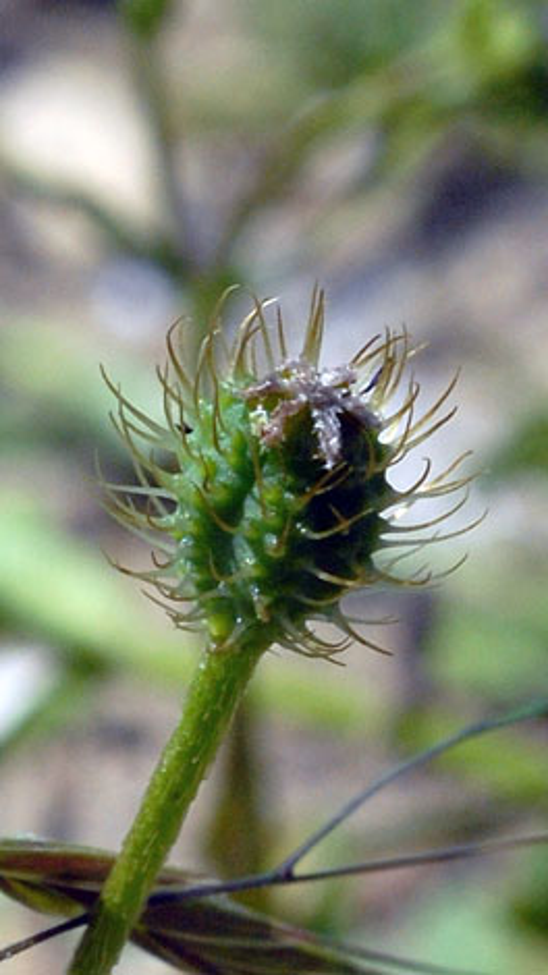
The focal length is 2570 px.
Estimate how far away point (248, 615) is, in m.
0.072
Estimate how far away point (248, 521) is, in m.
0.071
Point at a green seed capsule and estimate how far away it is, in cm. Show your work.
Position in the image: (277, 484)
Opposite edges: (214, 646), (322, 301)
Span in pixels = √((322 - 214)² + (646 - 301)²) = 362 px
True span ≈ 1.0 cm
Distance = focal length · true span / span in pixels = 2570 · 1.0 / 362 = 7.1 cm
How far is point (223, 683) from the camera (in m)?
0.072
